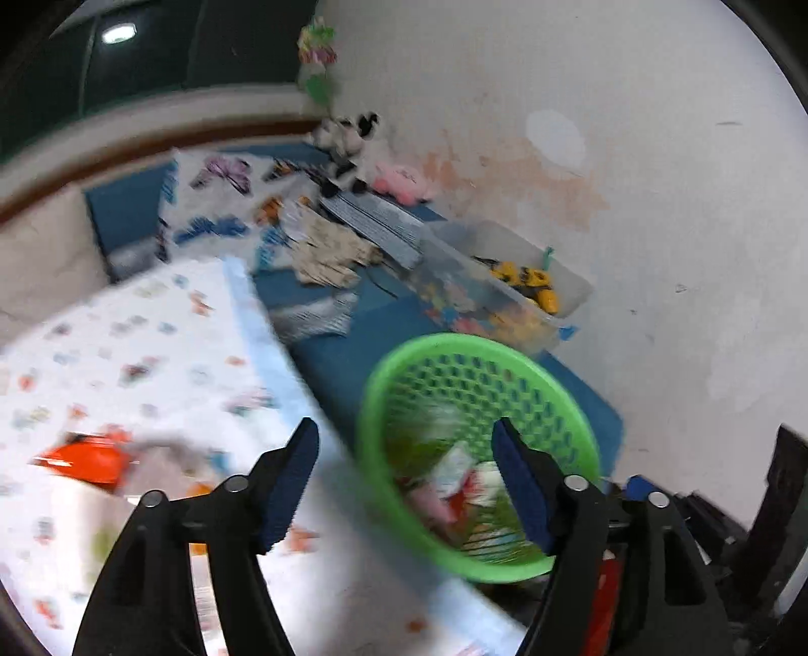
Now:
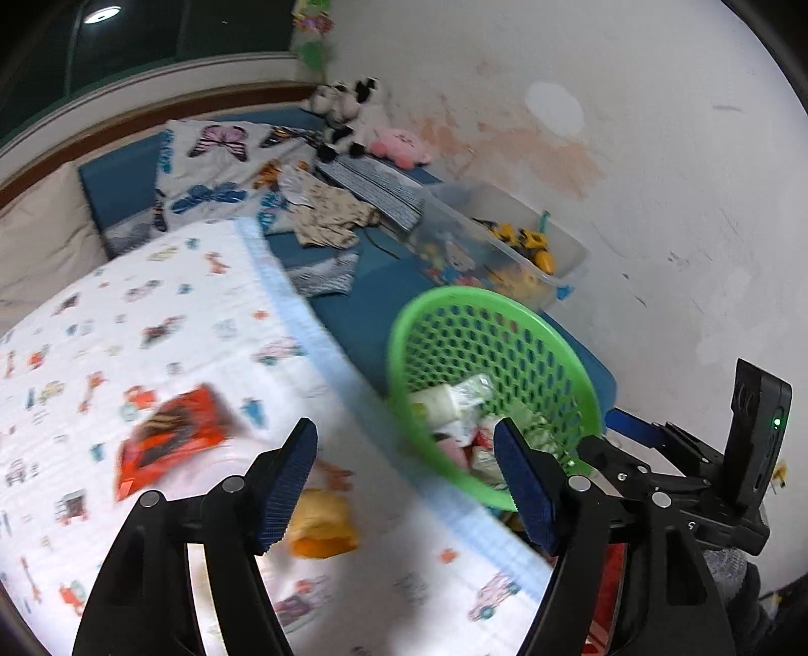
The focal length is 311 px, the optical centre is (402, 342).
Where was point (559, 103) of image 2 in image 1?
[561, 133]
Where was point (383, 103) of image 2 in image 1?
[386, 138]
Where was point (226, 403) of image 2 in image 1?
[194, 452]
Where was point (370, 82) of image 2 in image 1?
[373, 117]
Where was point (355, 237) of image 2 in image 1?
[355, 276]
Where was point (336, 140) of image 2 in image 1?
[339, 175]
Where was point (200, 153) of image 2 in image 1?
[204, 185]
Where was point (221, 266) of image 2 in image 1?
[206, 307]
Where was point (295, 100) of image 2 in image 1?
[299, 134]
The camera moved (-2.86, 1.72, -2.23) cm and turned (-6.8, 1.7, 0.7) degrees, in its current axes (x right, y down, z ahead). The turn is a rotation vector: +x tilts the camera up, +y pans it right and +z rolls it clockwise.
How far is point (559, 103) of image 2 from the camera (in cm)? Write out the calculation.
Same point in image 1: (561, 133)
Lens distortion: too large to triangulate
Depth ≈ 58.8 cm
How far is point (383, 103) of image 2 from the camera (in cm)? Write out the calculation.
Same point in image 1: (386, 138)
Lens distortion: too large to triangulate
Depth ≈ 92.3 cm
